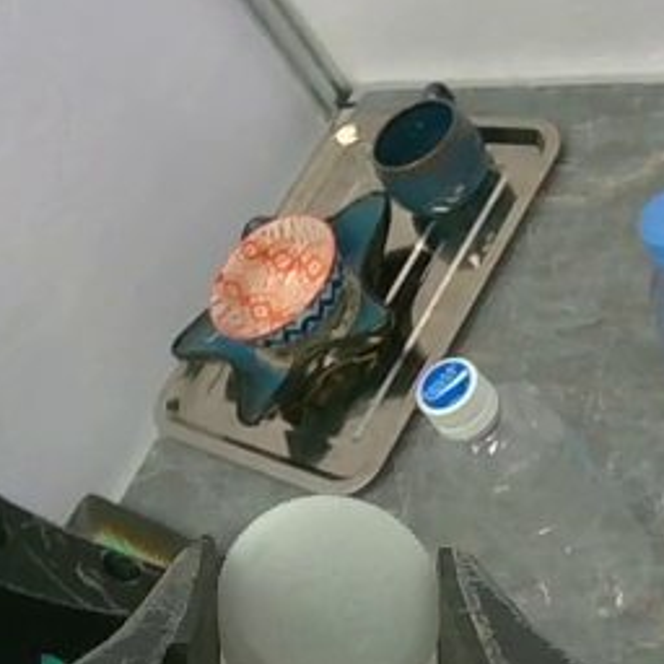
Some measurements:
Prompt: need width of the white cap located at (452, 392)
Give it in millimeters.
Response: Around 38mm across.

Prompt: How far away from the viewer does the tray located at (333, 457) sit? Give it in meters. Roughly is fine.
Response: Around 0.75m.

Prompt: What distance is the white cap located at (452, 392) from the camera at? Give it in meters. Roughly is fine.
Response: Approximately 0.44m.

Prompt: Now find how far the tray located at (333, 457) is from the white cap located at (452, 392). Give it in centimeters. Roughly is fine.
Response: Roughly 32cm.

